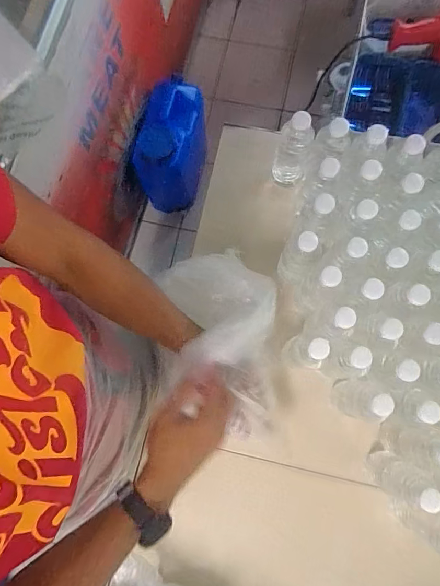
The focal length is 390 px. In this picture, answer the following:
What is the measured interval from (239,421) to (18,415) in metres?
0.333

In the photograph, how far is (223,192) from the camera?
76.4cm

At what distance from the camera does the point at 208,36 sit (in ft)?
5.900

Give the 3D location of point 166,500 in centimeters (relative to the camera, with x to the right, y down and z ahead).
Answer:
(-5.9, 22.9, 43.0)

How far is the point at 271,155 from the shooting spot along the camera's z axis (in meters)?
0.729

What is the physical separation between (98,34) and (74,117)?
207 millimetres

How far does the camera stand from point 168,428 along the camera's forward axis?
43.6 cm

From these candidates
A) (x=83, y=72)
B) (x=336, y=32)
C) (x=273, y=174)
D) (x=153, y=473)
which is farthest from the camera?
(x=336, y=32)

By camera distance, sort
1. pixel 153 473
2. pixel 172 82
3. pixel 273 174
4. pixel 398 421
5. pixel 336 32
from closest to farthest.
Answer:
pixel 153 473 → pixel 398 421 → pixel 273 174 → pixel 172 82 → pixel 336 32

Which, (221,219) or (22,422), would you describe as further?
(221,219)

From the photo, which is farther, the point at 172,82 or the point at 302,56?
the point at 302,56

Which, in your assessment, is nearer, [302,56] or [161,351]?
[161,351]

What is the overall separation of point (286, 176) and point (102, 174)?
56.8 cm

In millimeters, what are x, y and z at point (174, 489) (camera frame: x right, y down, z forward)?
(-51, 220, 434)

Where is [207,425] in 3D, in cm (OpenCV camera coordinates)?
(-1.5, 15.5, 45.4)

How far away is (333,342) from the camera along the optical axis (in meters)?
0.525

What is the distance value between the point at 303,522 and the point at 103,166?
0.947 metres

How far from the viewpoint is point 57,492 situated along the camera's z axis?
31.7cm

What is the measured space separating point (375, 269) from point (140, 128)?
0.950 meters

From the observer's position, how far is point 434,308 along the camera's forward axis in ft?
1.827

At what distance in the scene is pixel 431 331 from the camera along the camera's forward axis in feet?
1.677

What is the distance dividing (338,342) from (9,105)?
691 millimetres

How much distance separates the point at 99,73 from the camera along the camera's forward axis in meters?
0.950
